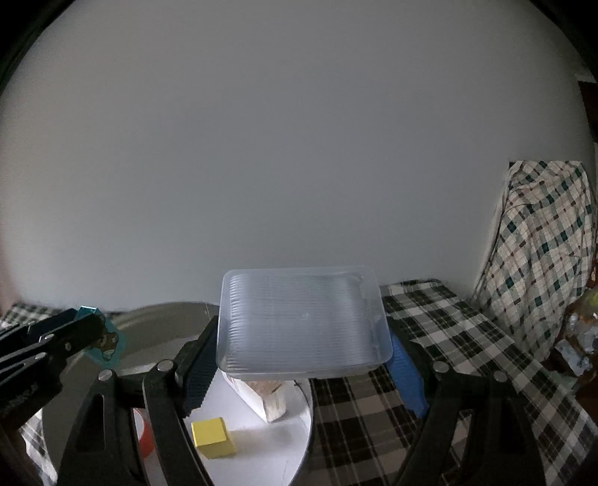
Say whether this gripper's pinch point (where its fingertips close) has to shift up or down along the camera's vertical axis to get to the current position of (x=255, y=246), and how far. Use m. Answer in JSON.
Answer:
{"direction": "up", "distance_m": 0.053}

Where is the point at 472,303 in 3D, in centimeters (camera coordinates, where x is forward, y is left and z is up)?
(47.4, -45.3, -12.1)

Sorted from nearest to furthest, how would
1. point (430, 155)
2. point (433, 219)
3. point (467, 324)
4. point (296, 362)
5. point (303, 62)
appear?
point (296, 362) < point (303, 62) < point (467, 324) < point (430, 155) < point (433, 219)

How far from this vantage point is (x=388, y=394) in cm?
19.7

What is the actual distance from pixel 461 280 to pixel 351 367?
51.8 cm

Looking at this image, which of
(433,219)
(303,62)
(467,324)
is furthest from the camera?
(433,219)

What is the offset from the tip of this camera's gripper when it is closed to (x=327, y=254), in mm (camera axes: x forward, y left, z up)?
(230, -40, 42)

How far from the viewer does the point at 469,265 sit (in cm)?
44.4

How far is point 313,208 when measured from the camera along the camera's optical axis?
1.073 ft

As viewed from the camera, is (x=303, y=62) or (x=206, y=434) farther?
(x=303, y=62)

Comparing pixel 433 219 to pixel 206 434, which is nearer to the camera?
pixel 206 434

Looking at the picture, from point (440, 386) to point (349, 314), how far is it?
0.05m

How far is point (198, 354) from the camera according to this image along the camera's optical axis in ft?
0.26

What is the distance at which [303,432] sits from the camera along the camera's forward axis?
5.95 inches

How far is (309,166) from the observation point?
0.30m

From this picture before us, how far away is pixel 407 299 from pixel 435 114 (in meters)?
0.34

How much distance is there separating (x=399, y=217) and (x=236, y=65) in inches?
13.79

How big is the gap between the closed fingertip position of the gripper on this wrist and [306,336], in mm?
35

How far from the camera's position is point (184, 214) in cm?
29.4

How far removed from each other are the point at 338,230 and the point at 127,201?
333mm

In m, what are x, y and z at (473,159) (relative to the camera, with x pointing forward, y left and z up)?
(0.343, -0.356, 0.203)

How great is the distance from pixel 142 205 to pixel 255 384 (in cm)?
28.9

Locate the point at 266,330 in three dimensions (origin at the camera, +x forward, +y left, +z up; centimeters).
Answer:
(9.5, 1.5, -3.1)

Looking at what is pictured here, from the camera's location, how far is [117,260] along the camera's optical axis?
294 mm

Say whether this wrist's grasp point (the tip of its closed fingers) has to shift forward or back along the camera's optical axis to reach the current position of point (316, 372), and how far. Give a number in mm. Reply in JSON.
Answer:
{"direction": "back", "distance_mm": 42}

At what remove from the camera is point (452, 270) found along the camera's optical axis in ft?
1.43

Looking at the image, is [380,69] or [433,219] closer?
[380,69]
